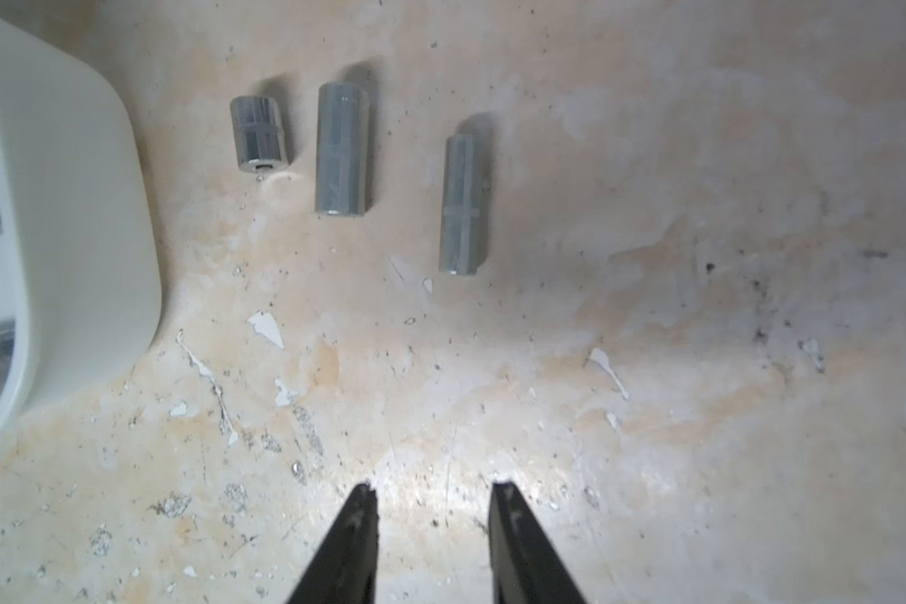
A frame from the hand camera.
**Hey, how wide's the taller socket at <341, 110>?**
Around 2.0 centimeters.

